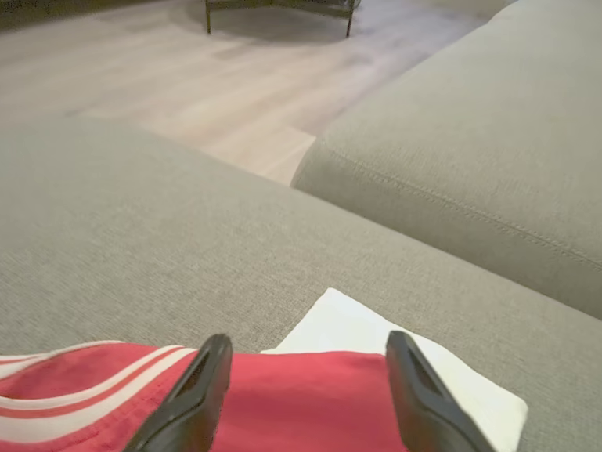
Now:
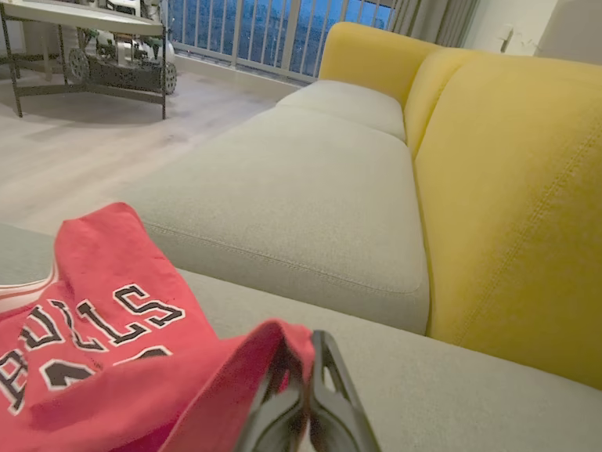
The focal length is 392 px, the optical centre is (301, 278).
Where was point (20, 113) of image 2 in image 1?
[209, 29]
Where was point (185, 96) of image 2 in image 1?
[370, 11]
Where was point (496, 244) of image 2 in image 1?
out of view
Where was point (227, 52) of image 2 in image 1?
out of view
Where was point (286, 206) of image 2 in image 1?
[549, 160]
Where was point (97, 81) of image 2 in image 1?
out of view
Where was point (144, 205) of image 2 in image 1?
[360, 143]
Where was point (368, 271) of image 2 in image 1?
out of view
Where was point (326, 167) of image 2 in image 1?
[589, 105]
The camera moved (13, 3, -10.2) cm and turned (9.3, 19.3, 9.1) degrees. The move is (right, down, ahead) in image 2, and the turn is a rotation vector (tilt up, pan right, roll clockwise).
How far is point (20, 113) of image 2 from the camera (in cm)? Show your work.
In image 1: (209, 29)
Lens distortion: too large to triangulate
Depth ~ 172.5 cm
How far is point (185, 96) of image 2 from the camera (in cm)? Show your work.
In image 1: (370, 11)
Lens distortion: small
Corrected for the turn = (370, 11) rotated by (-9.3, -19.3, -9.1) degrees = (201, 96)
Shift in x = 201 - 185 = 16 px
Pixels from centre = 201 - 301 = -100 px
Depth = (focal length * move right - pixels from centre * move ahead) / shift = (392 * 13 - (-100) * (-10.2)) / 16 = (5096 - 1020) / 16 = 4076 / 16 = 254.8 cm
